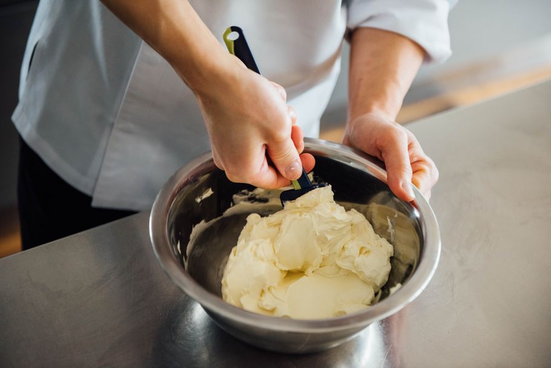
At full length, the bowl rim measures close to 27.0 cm.
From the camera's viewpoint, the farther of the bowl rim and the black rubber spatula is the black rubber spatula.
